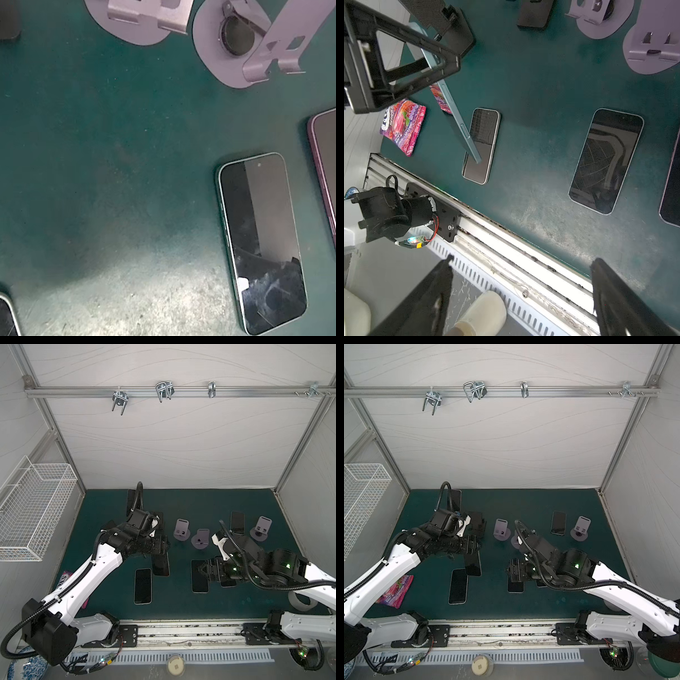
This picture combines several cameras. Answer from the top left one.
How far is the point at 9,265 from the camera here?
253 mm

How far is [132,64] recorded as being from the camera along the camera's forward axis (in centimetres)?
29.3

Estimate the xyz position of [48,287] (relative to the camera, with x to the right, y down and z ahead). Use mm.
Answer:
(-88, 82, 263)

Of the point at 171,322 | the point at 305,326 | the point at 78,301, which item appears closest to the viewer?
the point at 78,301

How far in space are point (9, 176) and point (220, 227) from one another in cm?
17.9

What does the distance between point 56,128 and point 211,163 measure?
0.135 metres

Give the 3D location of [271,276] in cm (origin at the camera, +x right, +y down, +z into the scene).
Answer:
(9.3, 9.1, 32.3)

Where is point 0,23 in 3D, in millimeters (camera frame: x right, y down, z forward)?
(-119, -96, 250)

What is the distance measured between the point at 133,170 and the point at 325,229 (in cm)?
20.7

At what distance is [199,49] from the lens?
0.316 metres

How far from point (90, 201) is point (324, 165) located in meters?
0.230

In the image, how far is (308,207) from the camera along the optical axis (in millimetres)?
356

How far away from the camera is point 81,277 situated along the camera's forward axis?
27.2 cm

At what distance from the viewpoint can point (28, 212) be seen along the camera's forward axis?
259 mm

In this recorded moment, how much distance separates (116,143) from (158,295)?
12.2cm

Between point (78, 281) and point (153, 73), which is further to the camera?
point (153, 73)

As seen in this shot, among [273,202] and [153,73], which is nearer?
[153,73]

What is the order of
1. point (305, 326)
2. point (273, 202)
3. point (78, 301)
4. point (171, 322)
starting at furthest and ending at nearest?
point (305, 326) > point (273, 202) > point (171, 322) > point (78, 301)

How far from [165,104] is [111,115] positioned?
4.8 cm

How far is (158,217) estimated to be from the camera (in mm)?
297

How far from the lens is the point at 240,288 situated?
0.315 meters

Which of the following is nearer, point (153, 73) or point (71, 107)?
point (71, 107)

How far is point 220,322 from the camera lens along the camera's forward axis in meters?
0.315
